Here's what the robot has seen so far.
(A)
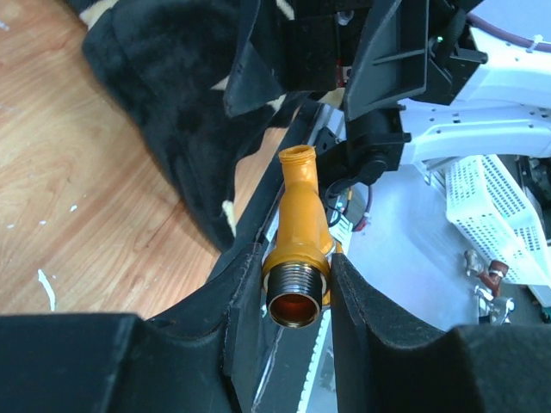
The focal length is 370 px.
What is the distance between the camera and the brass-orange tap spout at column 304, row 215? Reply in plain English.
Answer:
Roughly 16 cm from the viewpoint.
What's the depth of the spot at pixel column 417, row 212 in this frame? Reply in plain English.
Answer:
It's roughly 73 cm from the lens.
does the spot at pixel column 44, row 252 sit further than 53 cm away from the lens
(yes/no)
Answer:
no
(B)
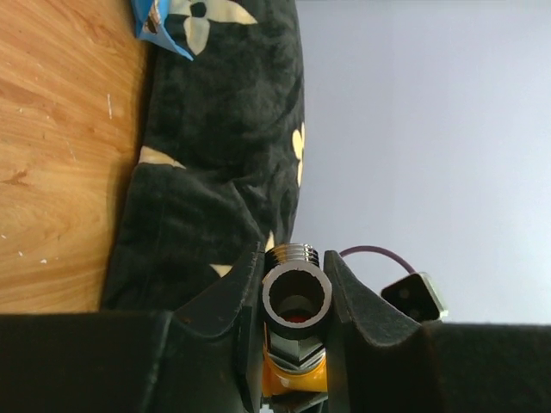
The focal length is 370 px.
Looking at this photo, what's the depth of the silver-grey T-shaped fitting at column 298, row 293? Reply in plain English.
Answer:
It's 12 cm away.
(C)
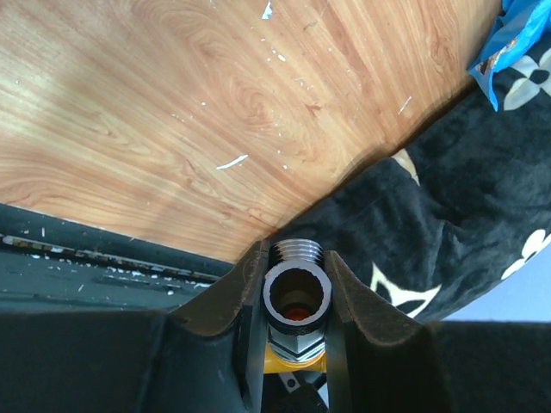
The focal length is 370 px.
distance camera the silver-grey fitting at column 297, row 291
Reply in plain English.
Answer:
Looks like 13 cm.
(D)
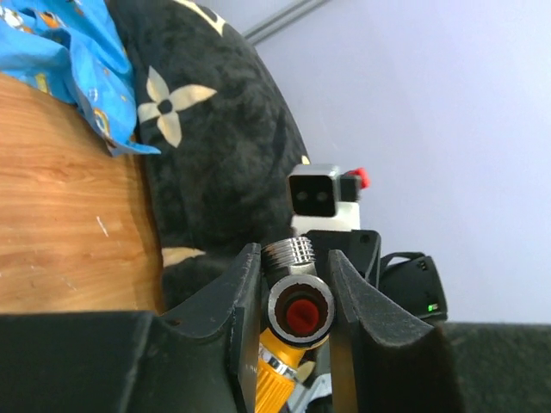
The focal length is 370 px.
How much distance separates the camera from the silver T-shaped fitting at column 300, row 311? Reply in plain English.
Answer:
12 cm, roughly.
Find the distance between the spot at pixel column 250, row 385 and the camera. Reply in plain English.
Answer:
9 cm, roughly.
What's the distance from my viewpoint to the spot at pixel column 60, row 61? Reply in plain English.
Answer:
That's 46 cm.
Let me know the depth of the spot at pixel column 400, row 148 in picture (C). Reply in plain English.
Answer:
Depth: 54 cm.
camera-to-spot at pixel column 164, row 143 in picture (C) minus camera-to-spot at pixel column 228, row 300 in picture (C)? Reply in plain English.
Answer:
22 cm farther.
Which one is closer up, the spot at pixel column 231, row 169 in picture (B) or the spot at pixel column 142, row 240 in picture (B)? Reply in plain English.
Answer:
The spot at pixel column 142, row 240 in picture (B), it seems.
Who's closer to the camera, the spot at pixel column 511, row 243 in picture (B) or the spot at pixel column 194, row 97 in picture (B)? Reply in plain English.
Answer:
The closer one is the spot at pixel column 194, row 97 in picture (B).
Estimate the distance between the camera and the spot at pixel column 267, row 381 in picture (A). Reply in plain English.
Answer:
Around 38 cm.
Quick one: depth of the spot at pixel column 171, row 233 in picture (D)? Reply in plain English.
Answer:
Looks like 50 cm.
